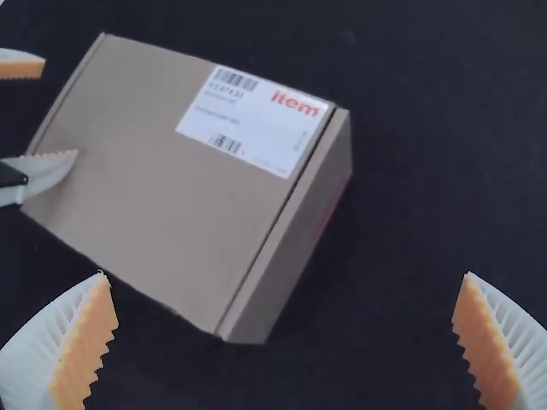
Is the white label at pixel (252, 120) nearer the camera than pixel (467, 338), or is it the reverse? Pixel (467, 338).
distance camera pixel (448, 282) 28.4 cm.
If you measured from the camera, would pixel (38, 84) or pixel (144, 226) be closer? Pixel (144, 226).
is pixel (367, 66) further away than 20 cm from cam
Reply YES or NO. YES.
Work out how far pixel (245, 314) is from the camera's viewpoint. 22.6 cm.
